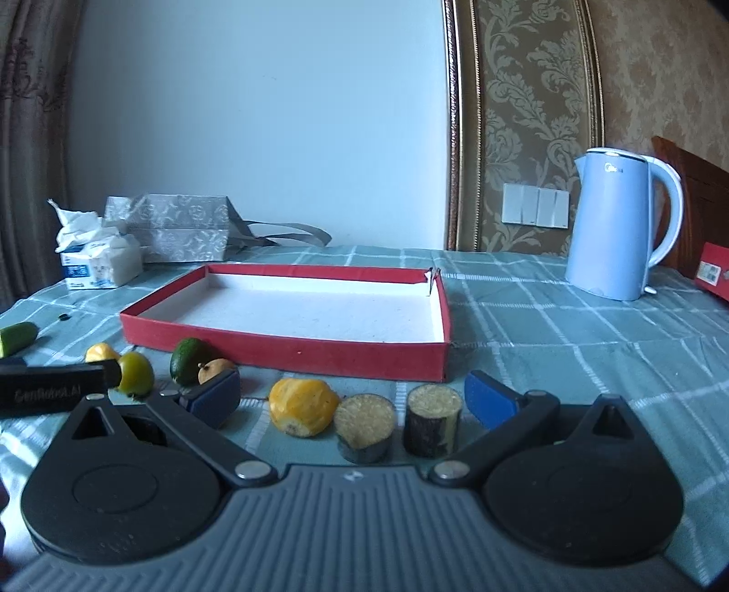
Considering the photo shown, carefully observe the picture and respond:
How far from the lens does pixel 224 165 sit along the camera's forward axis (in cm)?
81.7

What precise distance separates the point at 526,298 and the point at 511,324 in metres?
0.095

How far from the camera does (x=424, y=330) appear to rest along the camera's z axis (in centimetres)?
33.6

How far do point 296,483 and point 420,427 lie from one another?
14.0cm

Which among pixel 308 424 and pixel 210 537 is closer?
pixel 210 537

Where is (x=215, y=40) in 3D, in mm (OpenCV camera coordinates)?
(-378, -693, 696)

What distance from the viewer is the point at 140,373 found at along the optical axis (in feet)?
0.721

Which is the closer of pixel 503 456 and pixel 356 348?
pixel 503 456

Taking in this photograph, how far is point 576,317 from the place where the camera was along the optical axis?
14.17 inches

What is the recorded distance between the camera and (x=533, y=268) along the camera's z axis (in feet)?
1.784

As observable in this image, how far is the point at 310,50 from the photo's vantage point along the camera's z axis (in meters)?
0.694

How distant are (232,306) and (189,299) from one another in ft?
0.219

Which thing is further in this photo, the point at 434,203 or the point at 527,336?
the point at 434,203

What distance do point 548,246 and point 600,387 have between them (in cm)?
57.8

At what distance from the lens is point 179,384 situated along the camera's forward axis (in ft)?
0.787

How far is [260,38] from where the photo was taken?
0.691 m

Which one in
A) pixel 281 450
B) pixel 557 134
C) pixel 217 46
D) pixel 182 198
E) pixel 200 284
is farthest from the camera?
pixel 217 46

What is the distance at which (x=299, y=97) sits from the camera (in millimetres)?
741

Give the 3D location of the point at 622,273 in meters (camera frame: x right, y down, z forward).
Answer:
(0.419, -0.026, 0.401)

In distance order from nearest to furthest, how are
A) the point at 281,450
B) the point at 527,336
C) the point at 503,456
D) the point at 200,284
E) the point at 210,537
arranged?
the point at 210,537 < the point at 503,456 < the point at 281,450 < the point at 527,336 < the point at 200,284

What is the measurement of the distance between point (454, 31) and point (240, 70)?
54.4 cm

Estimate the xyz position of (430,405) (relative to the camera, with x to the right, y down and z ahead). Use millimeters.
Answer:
(45, 66, 183)

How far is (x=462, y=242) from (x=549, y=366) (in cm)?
49.5
